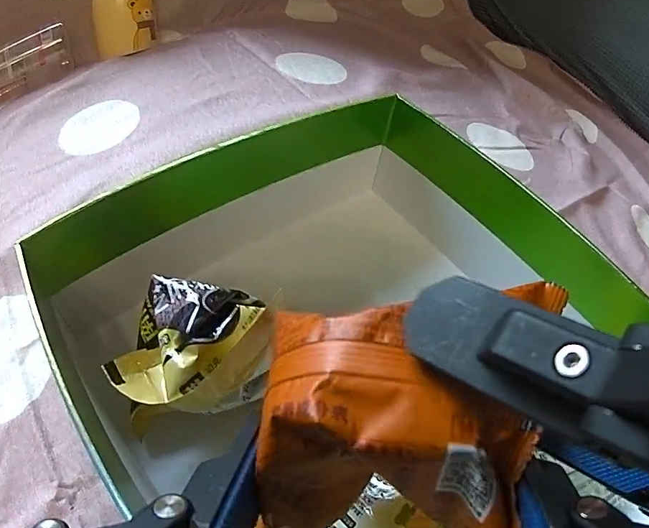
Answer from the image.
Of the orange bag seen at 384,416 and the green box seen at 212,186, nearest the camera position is the orange bag.
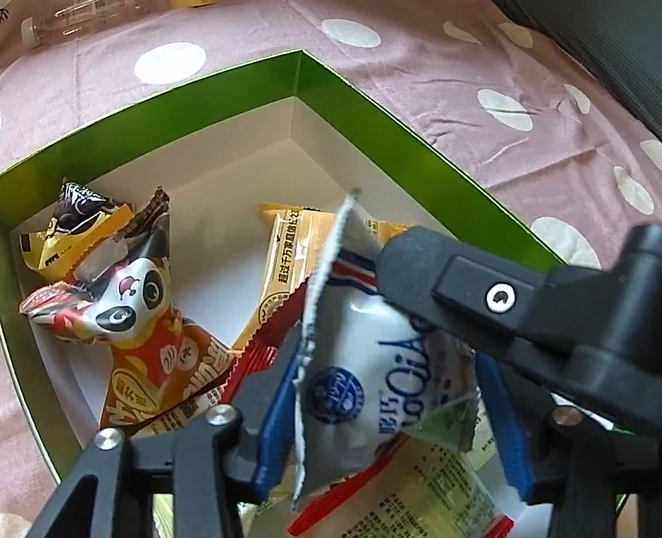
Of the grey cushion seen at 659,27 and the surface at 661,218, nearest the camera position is the surface at 661,218.
